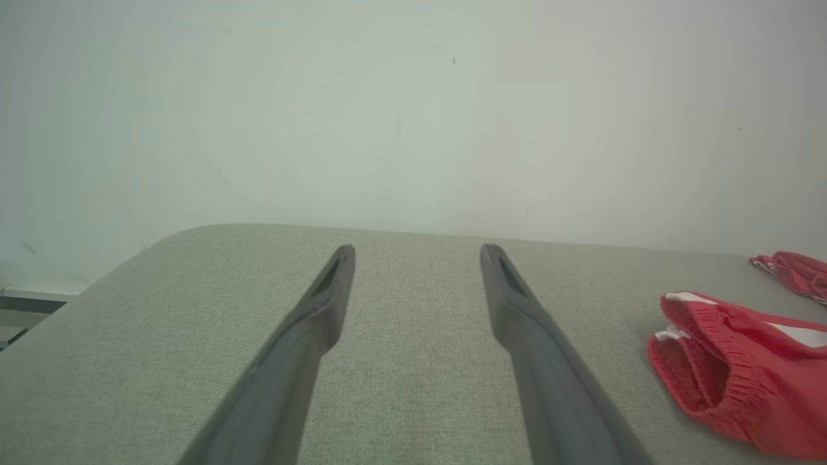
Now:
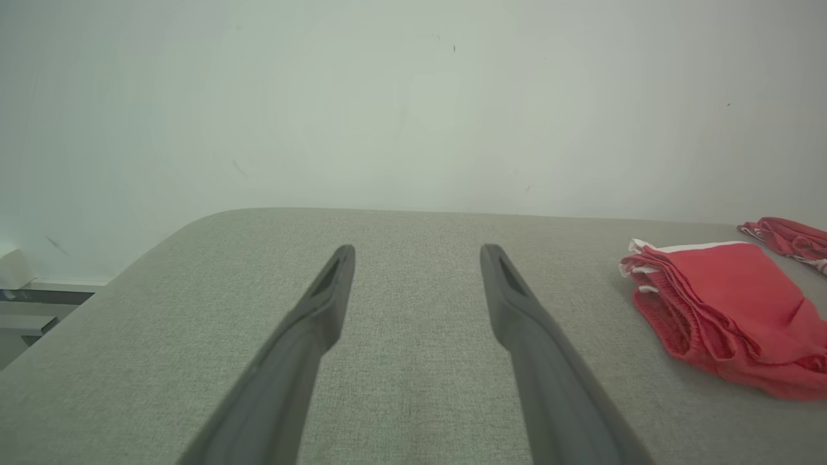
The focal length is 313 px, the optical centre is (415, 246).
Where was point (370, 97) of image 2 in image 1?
[362, 108]
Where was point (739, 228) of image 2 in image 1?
[751, 262]
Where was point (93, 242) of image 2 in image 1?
[67, 249]
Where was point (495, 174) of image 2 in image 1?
[492, 191]
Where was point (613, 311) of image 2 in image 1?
[620, 361]
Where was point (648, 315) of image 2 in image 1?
[659, 367]
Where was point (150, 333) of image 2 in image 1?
[88, 375]
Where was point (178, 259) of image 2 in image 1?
[138, 281]
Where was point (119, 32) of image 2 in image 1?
[98, 32]
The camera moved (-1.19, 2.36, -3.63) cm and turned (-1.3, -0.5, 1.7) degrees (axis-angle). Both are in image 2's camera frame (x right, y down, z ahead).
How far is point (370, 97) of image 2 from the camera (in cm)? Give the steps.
In image 1: (362, 108)
Lens distortion: small
Corrected for the turn = (362, 108) rotated by (1.3, 0.5, -1.7) degrees = (360, 101)
Disparity in x = 360 - 370 = -10 px
Pixels from centre = 360 - 415 = -55 px
Depth = (focal length * move right - pixels from centre * move ahead) / disparity = (313 * (-1.19) - (-55) * (-3.63)) / (-10) = (-372.47 - 199.65) / (-10) = -572.12 / (-10) = 57.2 cm
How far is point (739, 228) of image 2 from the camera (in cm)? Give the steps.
In image 1: (751, 262)
Lens distortion: too large to triangulate
Estimated depth: about 52.3 cm
